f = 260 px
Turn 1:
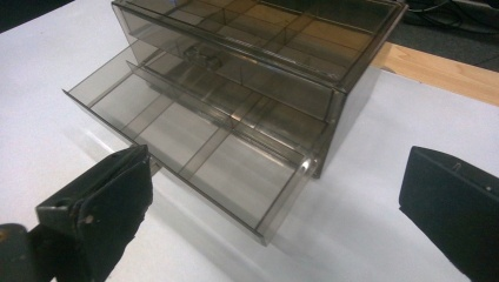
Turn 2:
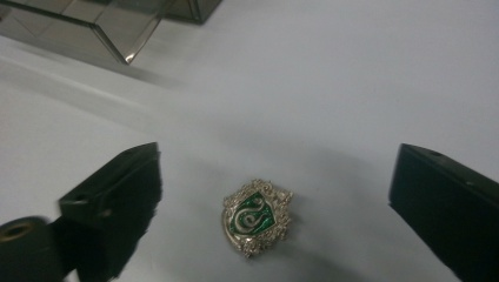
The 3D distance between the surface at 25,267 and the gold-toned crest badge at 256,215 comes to 0.091 m.
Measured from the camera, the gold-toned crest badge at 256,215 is 0.125 m away.
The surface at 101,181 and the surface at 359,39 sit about 0.200 m from each other.
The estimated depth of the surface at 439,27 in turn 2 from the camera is 0.196 m.
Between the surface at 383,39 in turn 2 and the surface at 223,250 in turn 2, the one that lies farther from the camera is the surface at 383,39 in turn 2.
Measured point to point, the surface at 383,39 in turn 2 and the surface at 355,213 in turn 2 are 0.139 m apart.
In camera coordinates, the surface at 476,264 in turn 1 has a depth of 0.063 m.
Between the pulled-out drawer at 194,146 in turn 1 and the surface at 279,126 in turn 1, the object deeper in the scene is the pulled-out drawer at 194,146 in turn 1.
